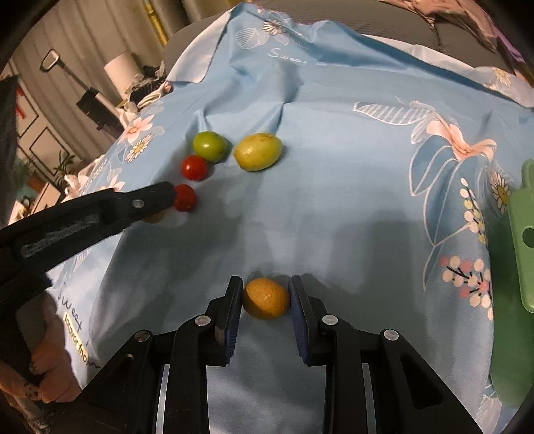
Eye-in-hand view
Prompt: With an aperture of 2 centimeters, is the gripper wide enough for the yellow-green fruit at (258, 151)? Reply YES or NO.
Response: NO

Prompt: As the camera sees it, how much left or right, up or down, and forward or back does the yellow-green fruit at (258, 151) need to travel to get to the red tomato-like fruit at (193, 166)?
Response: Left: 6.8 centimeters, then down: 0.4 centimeters, then forward: 2.3 centimeters

Prompt: Work out the camera-relative left/right, up/down and forward/back move that takes the red tomato-like fruit at (193, 166) to the spot where the green fruit at (210, 145) is.
Response: Right: 1.6 centimeters, then up: 2.3 centimeters, then forward: 0.3 centimeters

